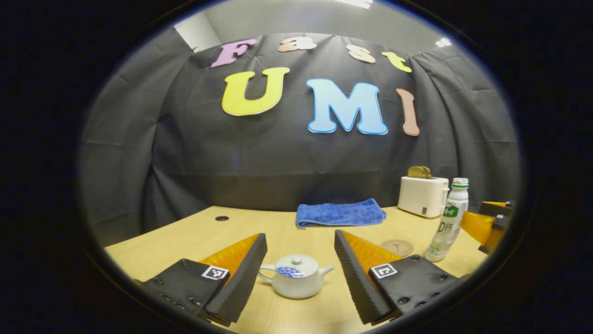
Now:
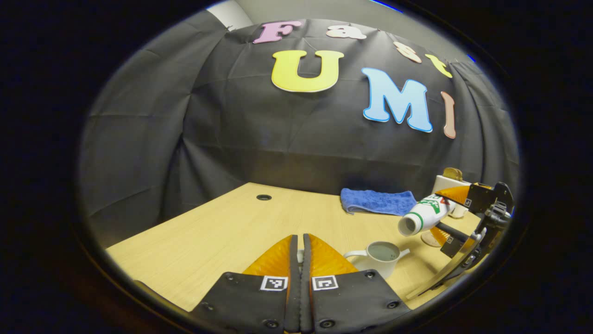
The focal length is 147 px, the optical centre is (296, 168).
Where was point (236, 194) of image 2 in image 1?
[197, 216]
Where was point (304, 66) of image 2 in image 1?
[251, 88]
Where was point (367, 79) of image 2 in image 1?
[312, 91]
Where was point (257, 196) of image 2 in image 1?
[216, 218]
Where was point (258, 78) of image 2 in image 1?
[211, 104]
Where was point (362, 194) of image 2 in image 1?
[319, 208]
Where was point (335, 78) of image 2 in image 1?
[278, 96]
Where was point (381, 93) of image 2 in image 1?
[326, 103]
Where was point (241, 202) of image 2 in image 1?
[200, 223]
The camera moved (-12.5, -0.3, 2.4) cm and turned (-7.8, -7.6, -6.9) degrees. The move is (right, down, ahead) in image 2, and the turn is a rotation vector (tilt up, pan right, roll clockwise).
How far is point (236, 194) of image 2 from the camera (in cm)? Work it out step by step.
Match in image 1: (197, 216)
Lens distortion: too large to triangulate
Depth by eye ≈ 53.4 cm
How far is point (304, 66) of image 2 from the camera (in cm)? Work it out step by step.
Match in image 1: (251, 88)
Lens distortion: too large to triangulate
Depth by eye ≈ 55.0 cm
